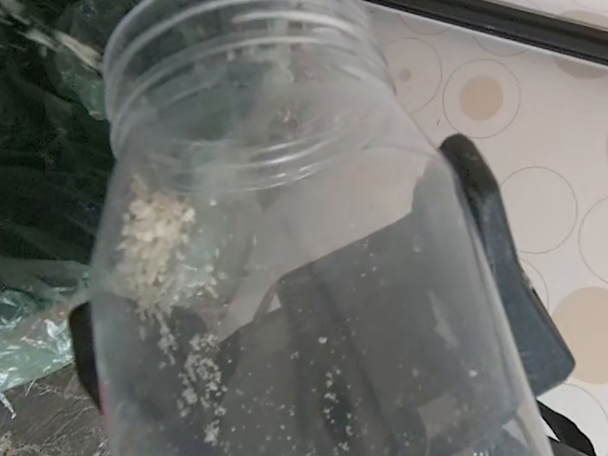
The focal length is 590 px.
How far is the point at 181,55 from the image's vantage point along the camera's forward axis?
0.10 m

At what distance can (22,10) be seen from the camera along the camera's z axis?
0.860 ft

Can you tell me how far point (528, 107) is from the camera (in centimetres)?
72.3

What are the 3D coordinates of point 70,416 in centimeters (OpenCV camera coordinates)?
(-20.5, 16.0, 59.7)

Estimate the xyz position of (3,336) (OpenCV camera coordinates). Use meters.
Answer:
(-0.075, 0.026, 0.172)

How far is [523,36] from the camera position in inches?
28.10

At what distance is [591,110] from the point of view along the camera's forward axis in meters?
0.69

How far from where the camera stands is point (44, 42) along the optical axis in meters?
0.25

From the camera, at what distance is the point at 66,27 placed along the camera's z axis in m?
0.24

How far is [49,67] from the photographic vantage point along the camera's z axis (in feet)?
0.81

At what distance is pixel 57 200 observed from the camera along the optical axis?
213 mm
